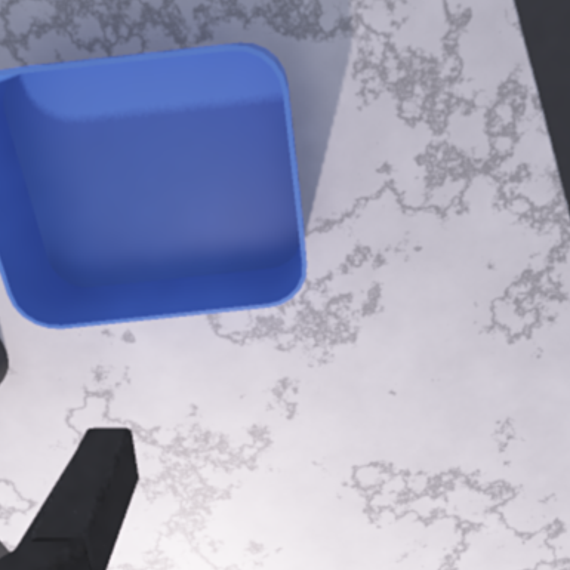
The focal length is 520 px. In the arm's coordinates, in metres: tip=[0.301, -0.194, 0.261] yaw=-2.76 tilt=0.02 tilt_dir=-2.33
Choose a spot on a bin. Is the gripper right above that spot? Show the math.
Bin: at (136, 184)
Where the gripper would land: (310, 139)
Offset right in the picture ≈ -0.140 m
Offset up in the picture ≈ -0.034 m
Picture right, in the arm's axes = (cos(yaw), sin(yaw)) = (cos(-2.76), sin(-2.76)) = (-0.928, -0.372)
Picture up, in the arm's axes = (-sin(yaw), cos(yaw)) = (0.372, -0.928)
Move = offset right × picture right + offset up × picture up = -0.140 × (-0.928, -0.372) + (-0.034) × (0.372, -0.928) = (0.117, 0.084) m
New position = tip + move = (0.301, -0.194) + (0.117, 0.084) = (0.418, -0.110) m
Length of the move = √(0.117² + 0.084²) = 0.144 m
Lined up (within 0.02 m)? 0.144 ≥ 0.02, so no
